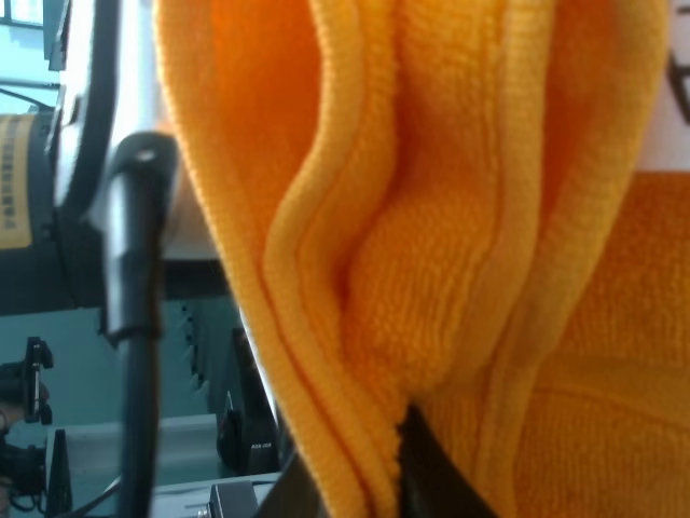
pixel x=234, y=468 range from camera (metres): 1.069
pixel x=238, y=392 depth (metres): 1.086
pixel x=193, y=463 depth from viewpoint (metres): 1.255
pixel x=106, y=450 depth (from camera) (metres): 1.109
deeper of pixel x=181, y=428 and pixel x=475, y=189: pixel x=181, y=428
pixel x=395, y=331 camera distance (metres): 0.099
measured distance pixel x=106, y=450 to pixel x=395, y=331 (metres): 1.133
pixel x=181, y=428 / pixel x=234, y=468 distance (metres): 0.205
